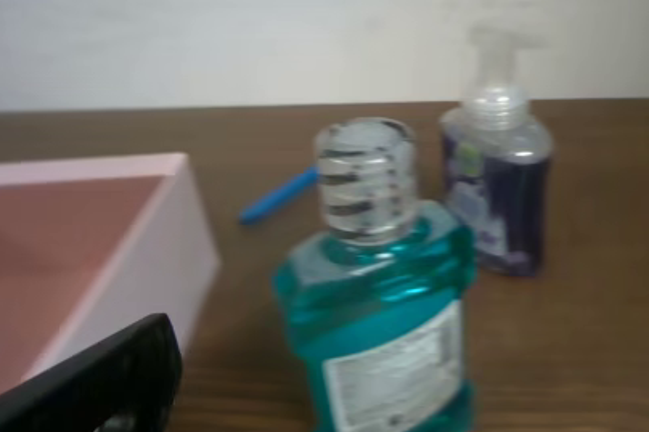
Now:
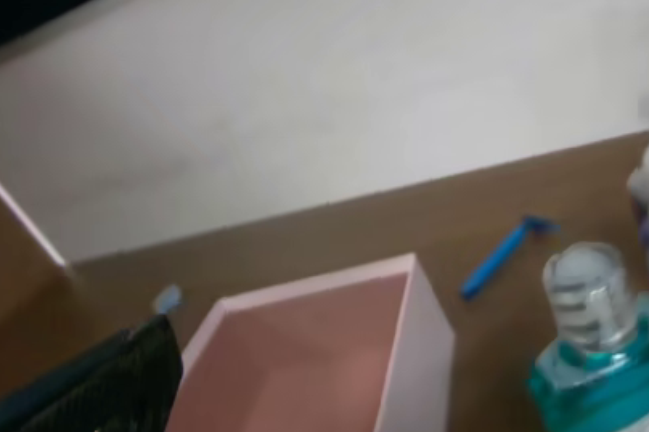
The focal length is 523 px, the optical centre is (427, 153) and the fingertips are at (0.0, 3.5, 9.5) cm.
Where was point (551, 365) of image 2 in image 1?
[307, 260]
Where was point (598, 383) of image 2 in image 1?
[356, 283]
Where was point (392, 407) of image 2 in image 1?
[100, 315]
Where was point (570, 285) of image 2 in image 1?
[346, 152]
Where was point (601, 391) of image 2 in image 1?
[358, 294]
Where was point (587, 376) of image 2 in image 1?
[345, 273]
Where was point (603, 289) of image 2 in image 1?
[382, 161]
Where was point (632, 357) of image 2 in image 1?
[400, 260]
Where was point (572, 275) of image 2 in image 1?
[351, 143]
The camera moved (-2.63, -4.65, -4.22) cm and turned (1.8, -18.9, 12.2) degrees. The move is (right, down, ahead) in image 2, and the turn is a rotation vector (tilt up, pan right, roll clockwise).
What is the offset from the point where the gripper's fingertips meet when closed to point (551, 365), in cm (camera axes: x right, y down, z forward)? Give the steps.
Match in image 1: (307, 260)
Lens distortion: small
Without the rotation = (307, 260) rotated by (-1.8, 18.9, -12.2) degrees = (507, 280)
Shift in y = 280 - 365 = -85 px
Pixels from centre = 280 - 153 = 127 px
Depth = (focal length * move down - pixels from centre * move ahead) / shift = (523 * (-4.65) - 127 * (-4.22)) / (-85) = (-2431.95 - (-535.94)) / (-85) = -1896.01 / (-85) = 22.3 cm
Right of the camera = (x - centre x) * depth / focal length = (551 - 427) * 22.3 / 523 = 5.3 cm
Down from the camera = (y - centre y) * depth / focal length = (365 - 153) * 22.3 / 523 = 9.0 cm
Offset = (right, down, depth) - fingertips = (5.3, 9.0, 22.3) - (0.0, 3.5, 9.5) = (5.3, 5.5, 12.8) cm
If I closed now, would that point be between the fingertips? no
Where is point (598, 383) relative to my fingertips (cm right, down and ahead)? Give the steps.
Match in image 1: (356, 283)
Lens distortion: small
Without the rotation = (356, 283) rotated by (-1.8, 18.9, -12.2) degrees = (561, 297)
Shift in y = 297 - 383 = -86 px
Pixels from centre = 297 - 153 = 144 px
Depth = (focal length * move down - pixels from centre * move ahead) / shift = (523 * (-4.65) - 144 * (-4.22)) / (-86) = (-2431.95 - (-607.68)) / (-86) = -1824.27 / (-86) = 21.2 cm
Right of the camera = (x - centre x) * depth / focal length = (598 - 427) * 21.2 / 523 = 6.9 cm
Down from the camera = (y - centre y) * depth / focal length = (383 - 153) * 21.2 / 523 = 9.3 cm
Offset = (right, down, depth) - fingertips = (6.9, 9.3, 21.2) - (0.0, 3.5, 9.5) = (6.9, 5.8, 11.7) cm
If I closed now, would that point be between the fingertips? no
